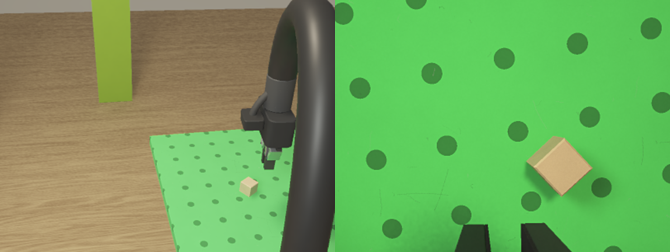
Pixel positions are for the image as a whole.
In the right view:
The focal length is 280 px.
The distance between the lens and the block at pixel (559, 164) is 20.2 cm.
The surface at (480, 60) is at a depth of 22.5 cm.
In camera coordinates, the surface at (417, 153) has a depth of 22.1 cm.
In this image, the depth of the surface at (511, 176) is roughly 23.0 cm.
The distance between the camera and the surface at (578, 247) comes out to 23.7 cm.
